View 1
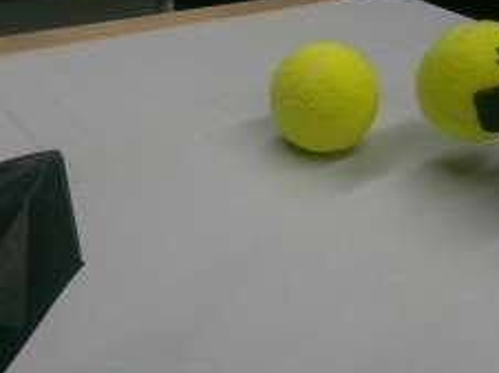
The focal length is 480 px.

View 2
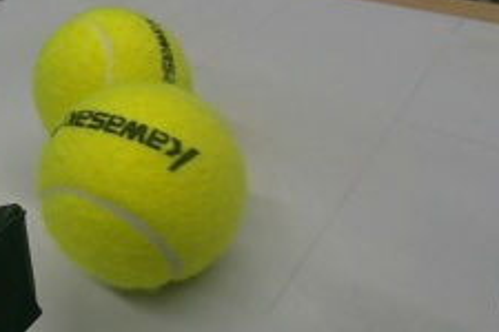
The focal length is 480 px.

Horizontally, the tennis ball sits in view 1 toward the right.
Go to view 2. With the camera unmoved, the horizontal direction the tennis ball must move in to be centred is right.
